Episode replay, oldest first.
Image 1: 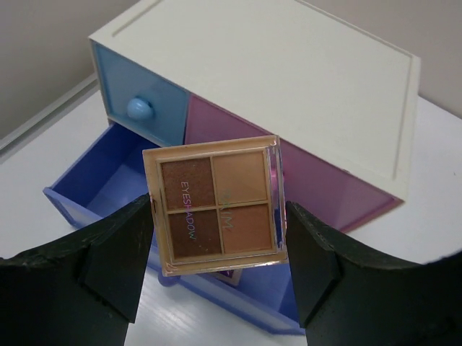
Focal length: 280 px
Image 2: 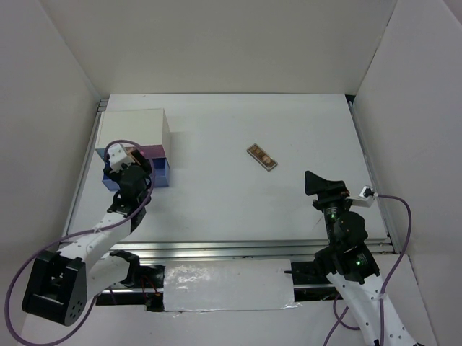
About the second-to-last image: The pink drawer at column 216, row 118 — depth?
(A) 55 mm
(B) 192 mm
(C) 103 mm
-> (B) 192 mm
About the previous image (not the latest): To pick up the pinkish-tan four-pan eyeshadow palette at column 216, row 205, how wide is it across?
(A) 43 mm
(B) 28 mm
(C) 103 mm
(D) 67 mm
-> (D) 67 mm
